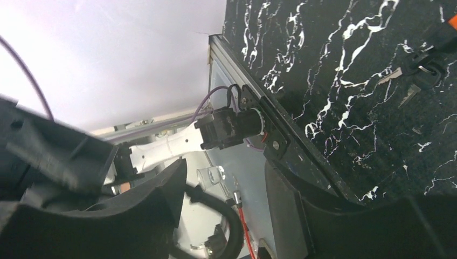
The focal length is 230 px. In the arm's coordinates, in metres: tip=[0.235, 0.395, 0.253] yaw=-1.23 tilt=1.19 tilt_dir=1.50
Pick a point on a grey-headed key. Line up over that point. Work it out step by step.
Grey-headed key: pixel (426, 79)
Where the gripper would land: (430, 104)
Gap right in the picture ≈ -0.010 m
Gap up in the picture ≈ 0.024 m
Picture right, in the arm's axes = (cos(yaw), sin(yaw)) = (cos(-1.23), sin(-1.23)) = (0.334, -0.942)
Picture up, in the arm's axes = (-sin(yaw), cos(yaw)) = (0.942, 0.334)
Move = gap right * picture right + gap up * picture up = -0.010 * (0.334, -0.942) + 0.024 * (0.942, 0.334) = (0.019, 0.017) m
New position = tip + move = (0.235, 0.395) + (0.019, 0.017) = (0.254, 0.412) m
Distance to move = sqrt(0.019^2 + 0.017^2) = 0.025 m
Already lined up (within 0.02 m)? 0.025 >= 0.02, so no
